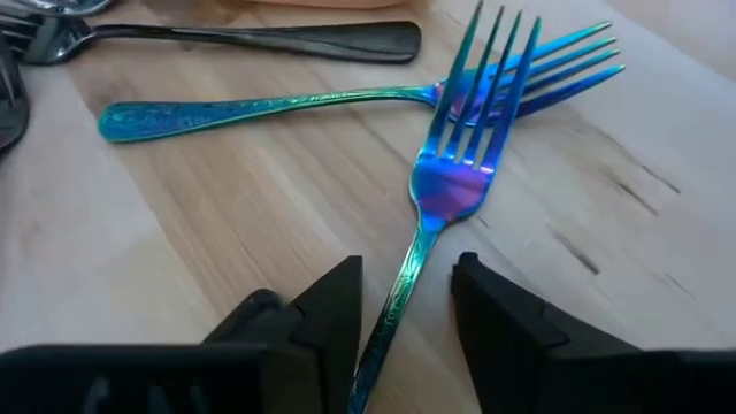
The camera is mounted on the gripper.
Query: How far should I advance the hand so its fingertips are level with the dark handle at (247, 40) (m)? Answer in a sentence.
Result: The approach depth from the fingertips to the dark handle at (247, 40) is about 0.04 metres.
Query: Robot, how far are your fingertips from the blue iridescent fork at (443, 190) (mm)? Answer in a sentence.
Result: From the fingertips, the distance to the blue iridescent fork at (443, 190) comes to 26 millimetres.
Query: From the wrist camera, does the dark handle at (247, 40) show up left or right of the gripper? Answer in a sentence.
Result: Relative to my fingers, the dark handle at (247, 40) is on my left.
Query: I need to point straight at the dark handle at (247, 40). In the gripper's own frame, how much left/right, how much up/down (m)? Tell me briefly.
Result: Shift 0.05 metres left and 0.07 metres up.
